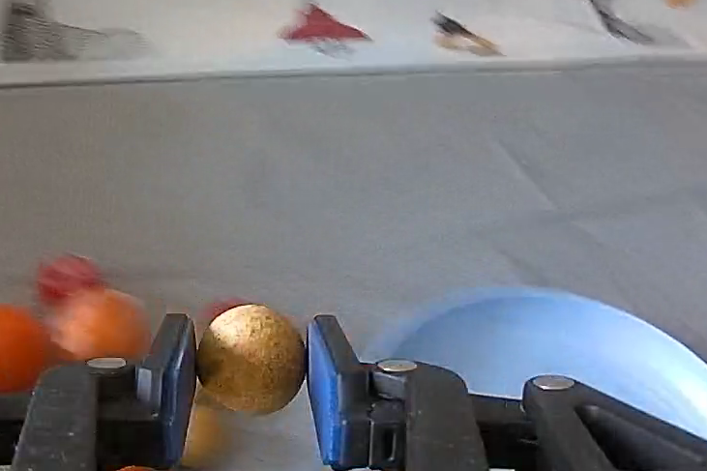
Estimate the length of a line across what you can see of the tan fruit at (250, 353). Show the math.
Actual size ≈ 2.2 cm
Edges: (250, 305), (250, 412)
Size in pixels = 412 - 305 = 107 px
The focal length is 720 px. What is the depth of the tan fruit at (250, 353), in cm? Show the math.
Depth = focal length * actual size / size in pixels = 720 * 2.2 / 107 = 14.8 cm
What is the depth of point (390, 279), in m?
0.381
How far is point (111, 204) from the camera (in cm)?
40.6
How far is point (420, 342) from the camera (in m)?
0.312
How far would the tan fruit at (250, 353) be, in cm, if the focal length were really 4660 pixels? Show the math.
Depth = focal length * actual size / size in pixels = 4660 * 2.2 / 107 = 95.8 cm
